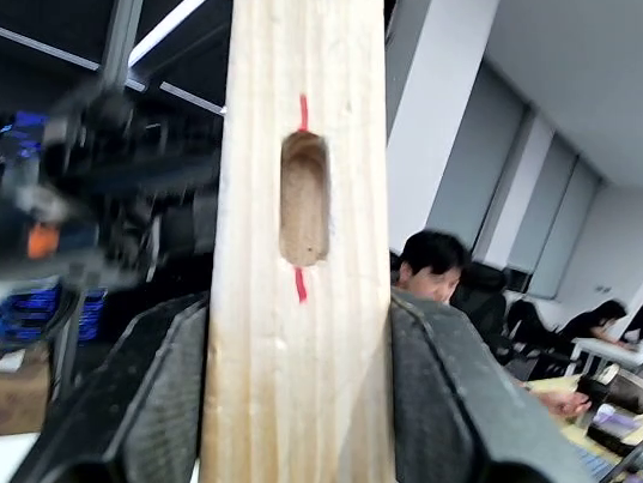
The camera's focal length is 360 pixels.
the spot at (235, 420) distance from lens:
7.1 cm
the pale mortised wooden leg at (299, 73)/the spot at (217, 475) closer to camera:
The spot at (217, 475)
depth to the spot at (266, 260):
8.0 cm
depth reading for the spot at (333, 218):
8.6 cm
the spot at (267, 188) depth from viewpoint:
8.5 cm
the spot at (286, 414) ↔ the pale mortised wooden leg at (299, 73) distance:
8.1 cm
